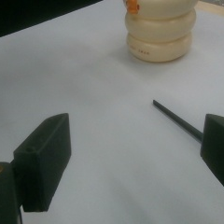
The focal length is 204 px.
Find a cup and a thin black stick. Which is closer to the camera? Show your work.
Cup: at (160, 32), depth ≈ 26.8 cm
Thin black stick: at (176, 120), depth ≈ 22.7 cm
Comparison: 22.7 < 26.8
Closer to the camera: thin black stick
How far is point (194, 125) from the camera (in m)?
0.223
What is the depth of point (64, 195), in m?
0.183
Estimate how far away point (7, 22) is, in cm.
46.0
